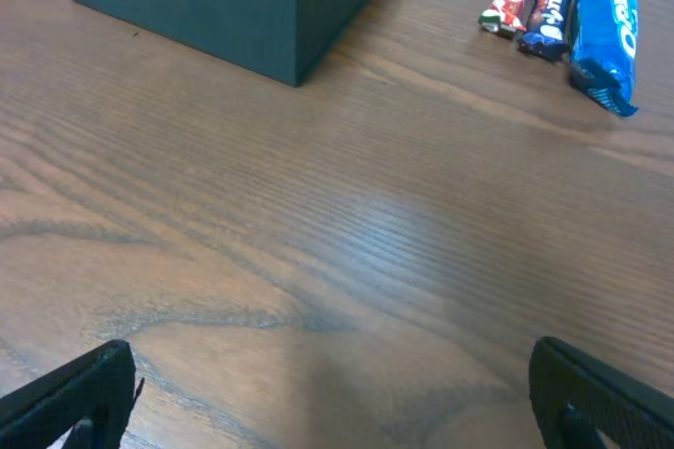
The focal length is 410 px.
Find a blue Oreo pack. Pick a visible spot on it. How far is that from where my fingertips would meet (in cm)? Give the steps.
Where the fingertips would meet: at (324, 370), depth ≈ 9.5 cm
Blue Oreo pack: at (605, 18), depth ≈ 29.0 cm
Forward = object depth − fingertip depth = 29.0 − 9.5 = 19.5 cm
Right of the fingertips ≈ 20.3 cm
Down from the fingertips ≈ -18.3 cm
Straight-line distance = √(forward² + right² + down²) = √(19.5² + 20.3² + (-18.3)²) = 33.6 cm
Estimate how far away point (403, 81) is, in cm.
29.4
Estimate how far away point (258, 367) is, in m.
0.182
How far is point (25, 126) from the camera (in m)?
0.243
